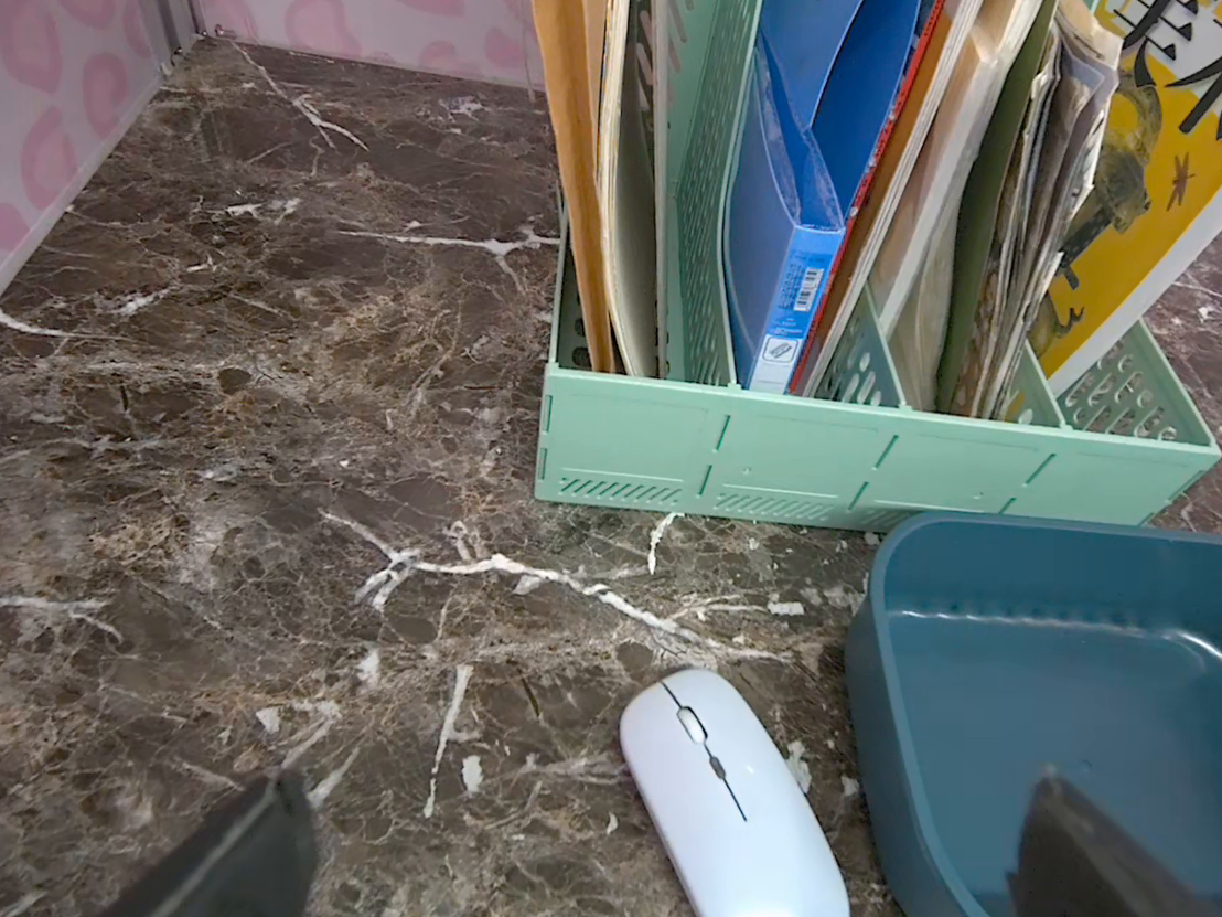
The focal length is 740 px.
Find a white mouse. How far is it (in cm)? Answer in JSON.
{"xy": [729, 808], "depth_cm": 27.9}
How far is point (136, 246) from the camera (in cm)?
44.1
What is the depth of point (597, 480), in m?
0.366
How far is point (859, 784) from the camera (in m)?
0.317
